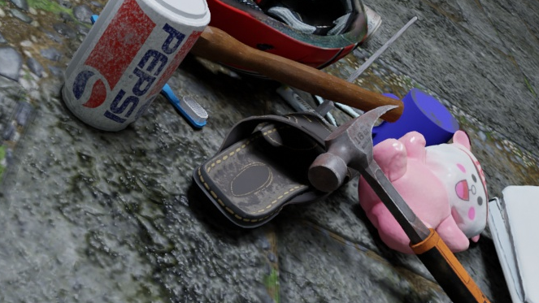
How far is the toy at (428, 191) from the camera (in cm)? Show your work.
Edges: (358, 193), (487, 193)
True span across the line of sight ≈ 14.8 cm
Apparent span = 487 − 358 = 129 px
Focal length ≈ 750 px
Distance = focal length × true span / apparent span = 750 × 14.8 / 129 = 86.0 cm
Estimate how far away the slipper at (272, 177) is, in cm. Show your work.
Edges: (204, 194), (327, 194)
True span across the line of sight ≈ 12.1 cm
Apparent span = 327 − 204 = 123 px
Distance = focal length × true span / apparent span = 750 × 12.1 / 123 = 73.8 cm
